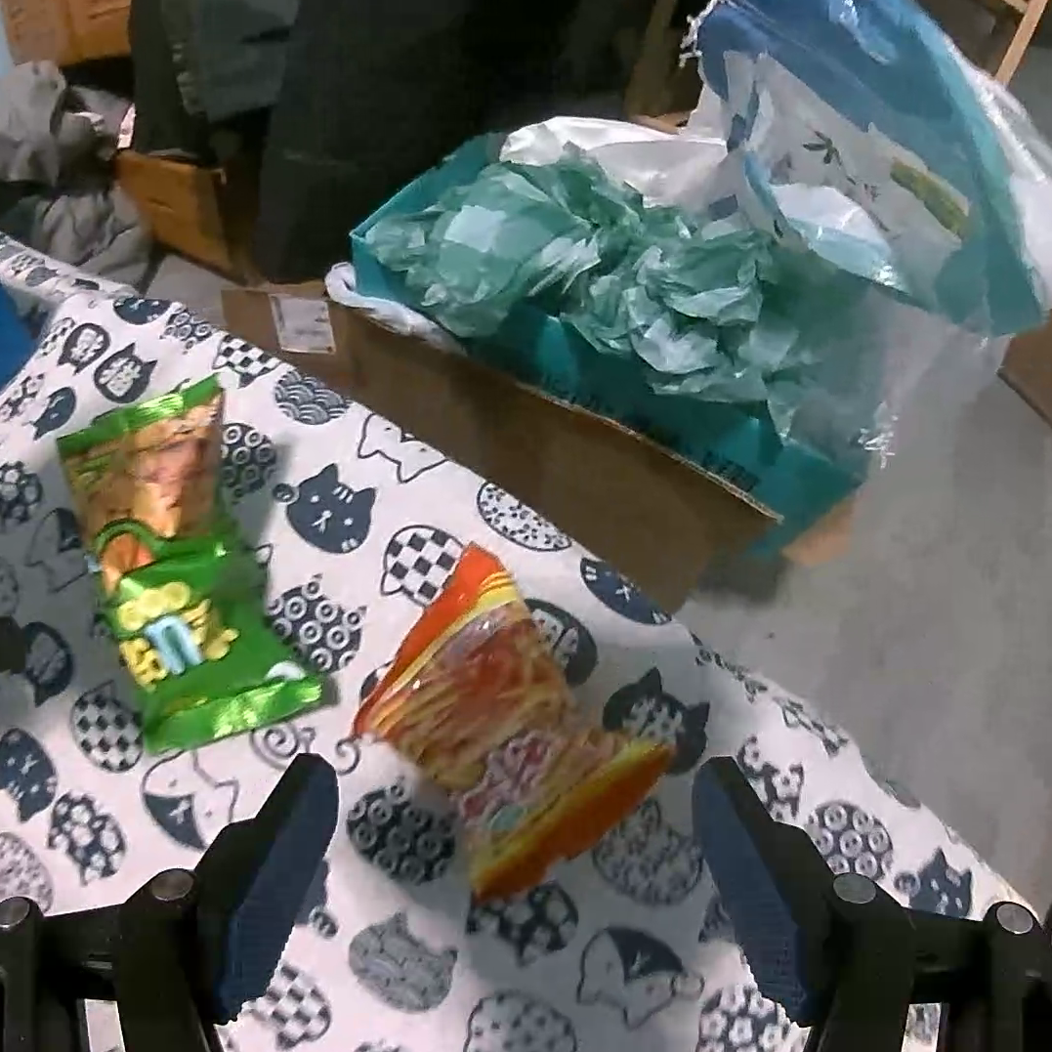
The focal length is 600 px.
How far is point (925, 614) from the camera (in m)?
0.706
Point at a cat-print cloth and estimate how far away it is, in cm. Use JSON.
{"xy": [603, 988], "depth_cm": 19.3}
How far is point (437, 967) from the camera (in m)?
0.193
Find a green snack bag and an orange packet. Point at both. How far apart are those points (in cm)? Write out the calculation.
Green snack bag: at (180, 578), depth ≈ 18.0 cm
Orange packet: at (473, 697), depth ≈ 17.9 cm
Offset in the image plane ≈ 10.6 cm
Depth offset = 18.0 − 17.9 = 0.1 cm
Total distance = √(offset in the image plane² + depth offset²) = √(10.6² + 0.1²) = 10.6 cm
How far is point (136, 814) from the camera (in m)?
0.198
